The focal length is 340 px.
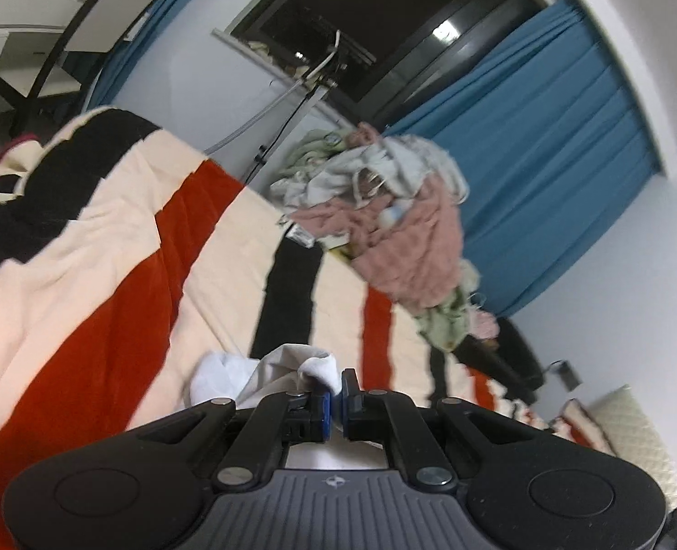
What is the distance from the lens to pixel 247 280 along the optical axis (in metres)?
0.473

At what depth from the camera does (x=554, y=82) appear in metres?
1.377

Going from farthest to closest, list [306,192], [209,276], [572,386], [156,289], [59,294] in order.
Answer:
[572,386]
[306,192]
[209,276]
[156,289]
[59,294]

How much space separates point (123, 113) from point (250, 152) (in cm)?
106.4

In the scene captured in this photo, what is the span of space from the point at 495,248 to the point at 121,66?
7.714 feet

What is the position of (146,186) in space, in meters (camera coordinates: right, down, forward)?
(-0.253, -0.121, 0.387)

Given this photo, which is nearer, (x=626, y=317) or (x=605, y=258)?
(x=626, y=317)

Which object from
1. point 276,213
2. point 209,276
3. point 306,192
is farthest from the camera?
point 306,192

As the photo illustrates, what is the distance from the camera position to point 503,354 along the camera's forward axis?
5.971 ft

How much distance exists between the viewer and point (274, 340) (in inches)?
16.69

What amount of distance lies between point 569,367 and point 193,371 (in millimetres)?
1940

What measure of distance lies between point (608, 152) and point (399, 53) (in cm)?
145.8

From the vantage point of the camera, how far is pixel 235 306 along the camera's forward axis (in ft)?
1.360

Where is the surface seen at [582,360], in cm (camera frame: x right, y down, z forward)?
(137.8, 45.7, 150.3)

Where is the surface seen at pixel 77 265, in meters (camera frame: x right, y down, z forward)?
(-0.236, -0.013, 0.241)

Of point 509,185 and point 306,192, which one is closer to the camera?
point 306,192

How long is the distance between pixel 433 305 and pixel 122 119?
1.271 meters

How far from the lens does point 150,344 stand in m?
0.265

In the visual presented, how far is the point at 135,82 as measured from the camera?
1357 millimetres

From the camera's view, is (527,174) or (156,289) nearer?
(156,289)

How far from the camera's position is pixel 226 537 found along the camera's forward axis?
4.1cm

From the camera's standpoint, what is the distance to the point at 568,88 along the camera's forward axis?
4.554 ft

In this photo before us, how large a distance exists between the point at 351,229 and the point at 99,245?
106.3 cm
